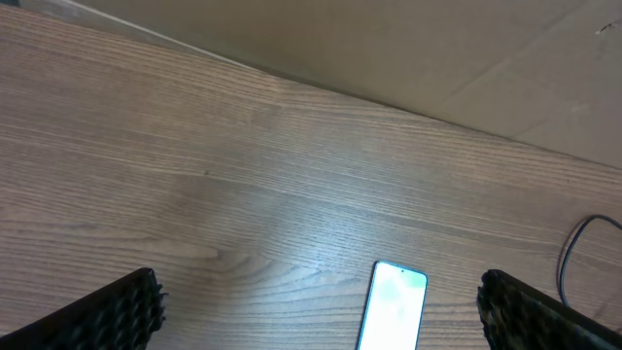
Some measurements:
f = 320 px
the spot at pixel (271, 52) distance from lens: 41.0 centimetres.
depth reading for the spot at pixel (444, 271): 43.9 centimetres.
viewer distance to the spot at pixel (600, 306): 47.1 centimetres.
